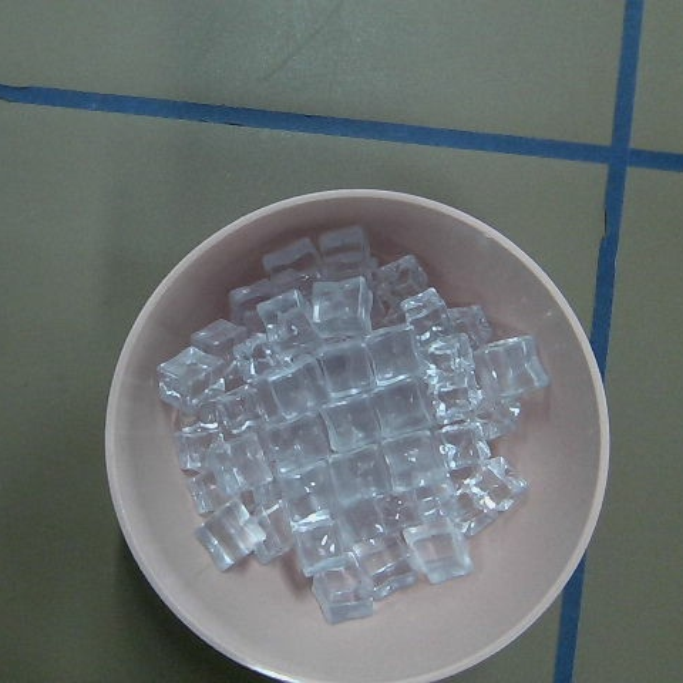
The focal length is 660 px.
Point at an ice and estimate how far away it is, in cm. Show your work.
Position in the image: (229, 534)
Endpoints: (208, 550), (251, 518)
Apparent size = sqrt((251 - 208)^2 + (550 - 518)^2) = 54 px
Physical size: about 2.5 cm
Depth = focal length * physical size / apparent size = 660 * 2.5 / 54 = 30.6 cm
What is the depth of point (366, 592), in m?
0.310
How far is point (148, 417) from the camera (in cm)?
30.4
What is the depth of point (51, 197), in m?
0.367
